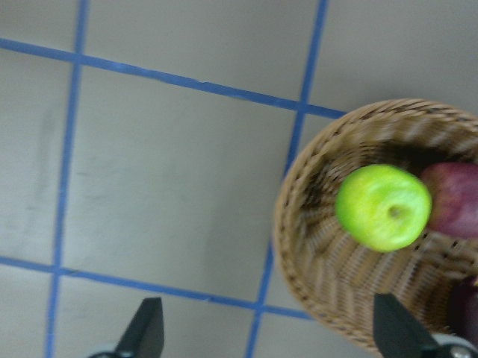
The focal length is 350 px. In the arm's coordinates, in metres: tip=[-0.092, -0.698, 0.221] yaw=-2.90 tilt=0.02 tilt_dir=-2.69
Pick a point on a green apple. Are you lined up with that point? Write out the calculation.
Green apple: pixel (384, 203)
Where the gripper would land: (246, 209)
Gap right in the image ≈ 0.116 m
Gap up in the image ≈ 0.019 m
Image right, in the arm's axes = (cos(yaw), sin(yaw)) = (cos(-2.90), sin(-2.90)) = (-0.971, -0.239)
Image up, in the arm's axes = (-sin(yaw), cos(yaw)) = (0.239, -0.971)
Move = gap right × image right + gap up × image up = 0.116 × (-0.971, -0.239) + 0.019 × (0.239, -0.971) = (-0.108, -0.046) m
Goal = tip + move = (-0.092, -0.698) + (-0.108, -0.046) = (-0.200, -0.744) m
Distance to move = √((-0.108)² + (-0.046)²) = 0.117 m
Lined up (within 0.02 m)? 0.117 ≥ 0.02, so no
